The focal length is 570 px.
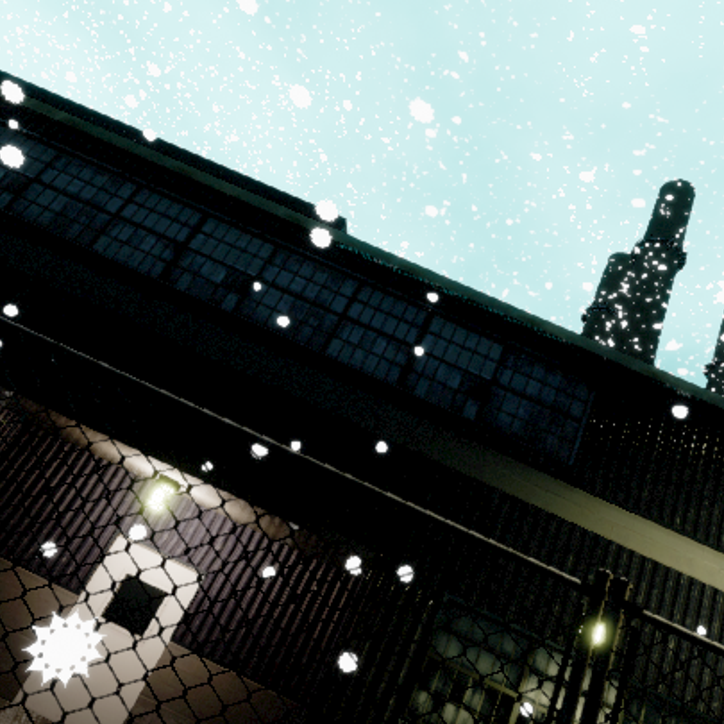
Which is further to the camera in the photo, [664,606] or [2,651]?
[2,651]

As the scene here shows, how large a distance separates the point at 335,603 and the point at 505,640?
2838 mm

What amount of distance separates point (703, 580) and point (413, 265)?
5934 millimetres

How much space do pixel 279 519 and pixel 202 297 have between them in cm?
366

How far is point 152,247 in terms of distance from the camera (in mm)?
9050

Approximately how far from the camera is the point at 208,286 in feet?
28.9

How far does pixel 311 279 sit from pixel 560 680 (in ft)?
24.7

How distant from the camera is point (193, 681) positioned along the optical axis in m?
8.08

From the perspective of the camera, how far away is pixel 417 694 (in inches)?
256

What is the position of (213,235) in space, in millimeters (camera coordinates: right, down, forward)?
(-2284, -1959, 9219)

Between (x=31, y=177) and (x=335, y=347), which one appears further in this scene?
(x=31, y=177)

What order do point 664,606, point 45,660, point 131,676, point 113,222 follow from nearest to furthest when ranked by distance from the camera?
point 45,660 < point 664,606 < point 131,676 < point 113,222

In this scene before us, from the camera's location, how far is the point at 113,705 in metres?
7.96

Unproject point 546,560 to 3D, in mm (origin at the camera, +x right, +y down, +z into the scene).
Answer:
(2389, 2567, 7118)

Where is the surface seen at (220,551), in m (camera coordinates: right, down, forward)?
(-2.16, 2.95, 8.88)

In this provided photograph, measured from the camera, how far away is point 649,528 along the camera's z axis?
7365 millimetres

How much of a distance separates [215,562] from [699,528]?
703 centimetres

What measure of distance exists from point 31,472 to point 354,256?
6127mm

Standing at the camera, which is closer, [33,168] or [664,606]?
[664,606]

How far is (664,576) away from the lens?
23.3 feet

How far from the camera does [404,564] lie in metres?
7.02

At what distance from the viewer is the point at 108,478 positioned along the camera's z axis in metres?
9.30

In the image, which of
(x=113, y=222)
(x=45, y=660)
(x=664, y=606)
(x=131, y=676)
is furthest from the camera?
(x=113, y=222)
